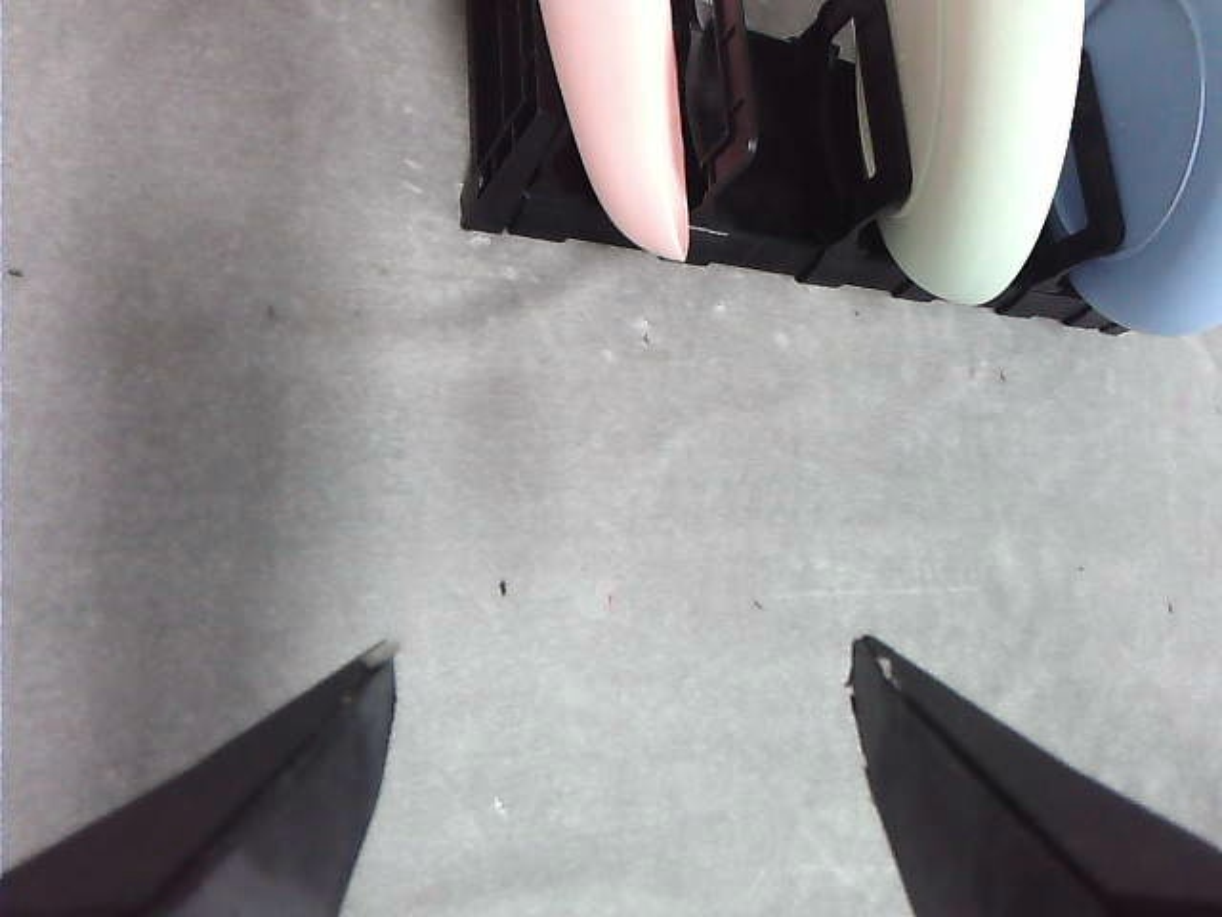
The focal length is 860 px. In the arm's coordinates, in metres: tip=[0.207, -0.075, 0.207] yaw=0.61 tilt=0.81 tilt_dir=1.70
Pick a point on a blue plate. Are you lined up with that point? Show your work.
Blue plate: at (1156, 48)
Going straight down, the gripper lands at: (377, 726)
Error right in the picture ≈ 0.280 m
Error up in the picture ≈ 0.278 m
Picture right, in the arm's axes = (cos(yaw), sin(yaw)) = (cos(0.61), sin(0.61)) = (0.820, 0.573)
Picture up, in the arm's axes = (-sin(yaw), cos(yaw)) = (-0.573, 0.820)
Move = error right × picture right + error up × picture up = 0.280 × (0.820, 0.573) + 0.278 × (-0.573, 0.820) = (0.070, 0.388) m
Target = tip + move = (0.207, -0.075) + (0.070, 0.388) = (0.277, 0.313) m
Distance to move = √(0.070² + 0.388²) = 0.394 m
Lined up (within 0.02 m)? 0.394 ≥ 0.02, so no
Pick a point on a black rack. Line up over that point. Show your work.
Black rack: at (787, 195)
Going straight down, the gripper lands at: (377, 726)
Error right in the picture ≈ 0.157 m
Error up in the picture ≈ 0.231 m
Picture right, in the arm's axes = (cos(yaw), sin(yaw)) = (cos(0.61), sin(0.61)) = (0.820, 0.573)
Picture up, in the arm's axes = (-sin(yaw), cos(yaw)) = (-0.573, 0.820)
Move = error right × picture right + error up × picture up = 0.157 × (0.820, 0.573) + 0.231 × (-0.573, 0.820) = (-0.004, 0.279) m
Target = tip + move = (0.207, -0.075) + (-0.004, 0.279) = (0.203, 0.204) m
Distance to move = √((-0.004)² + 0.279²) = 0.279 m
Lined up already (within 0.02 m)? 0.279 ≥ 0.02, so no
